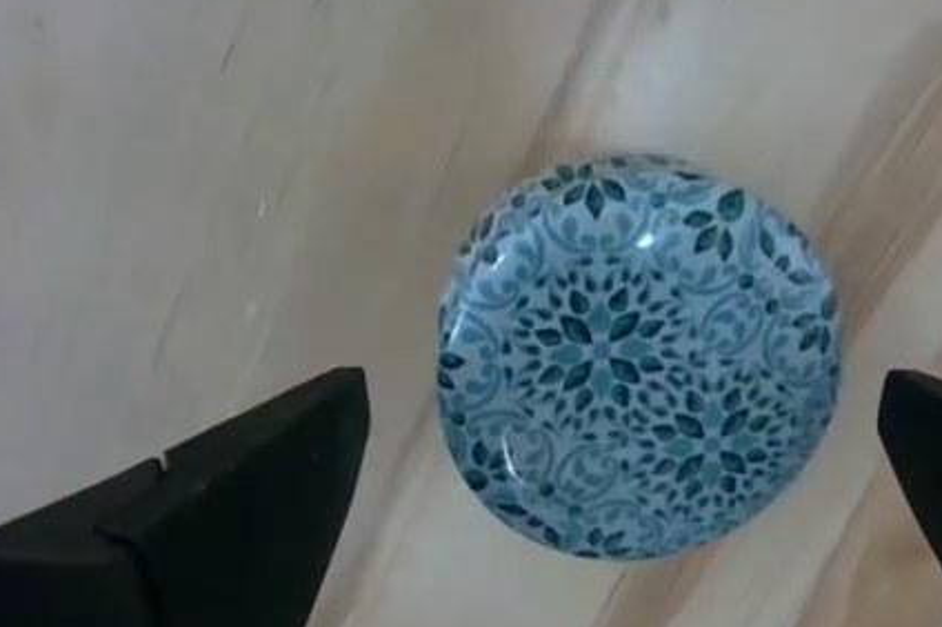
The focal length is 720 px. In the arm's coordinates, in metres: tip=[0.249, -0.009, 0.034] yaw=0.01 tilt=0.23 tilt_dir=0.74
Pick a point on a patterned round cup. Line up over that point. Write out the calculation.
Patterned round cup: pixel (638, 312)
Where the gripper would land: (630, 400)
Offset right in the picture ≈ -0.001 m
Offset up in the picture ≈ 0.016 m
Picture right, in the arm's axes = (cos(yaw), sin(yaw)) = (cos(0.01), sin(0.01)) = (1.000, 0.010)
Picture up, in the arm's axes = (-sin(yaw), cos(yaw)) = (-0.010, 1.000)
Move = offset right × picture right + offset up × picture up = -0.001 × (1.000, 0.010) + 0.016 × (-0.010, 1.000) = (-0.001, 0.016) m
New position = tip + move = (0.249, -0.009) + (-0.001, 0.016) = (0.248, 0.007) m
Distance to move = √((-0.001)² + 0.016²) = 0.016 m
Lined up before moving (within 0.02 m)? 0.016 < 0.02, so yes
